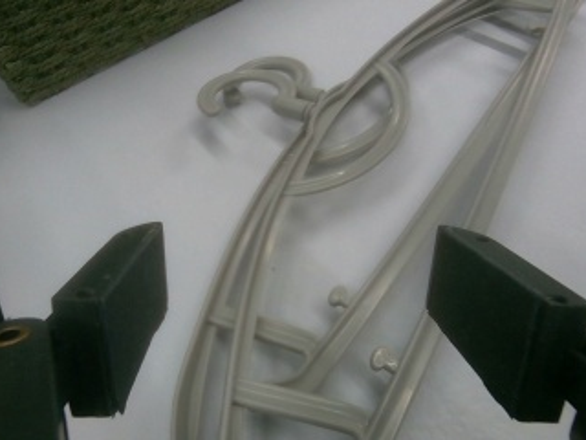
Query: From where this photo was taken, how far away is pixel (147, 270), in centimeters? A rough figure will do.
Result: Its depth is about 8 cm.
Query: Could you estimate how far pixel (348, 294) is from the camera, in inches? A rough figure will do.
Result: That's 8 in.
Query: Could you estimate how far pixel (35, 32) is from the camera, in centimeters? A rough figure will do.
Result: Estimated at 28 cm.
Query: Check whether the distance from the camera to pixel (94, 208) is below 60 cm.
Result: Yes.
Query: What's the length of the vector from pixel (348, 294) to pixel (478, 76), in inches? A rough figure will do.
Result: It's about 7 in.
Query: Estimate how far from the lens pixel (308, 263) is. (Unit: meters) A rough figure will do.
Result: 0.21 m or so.
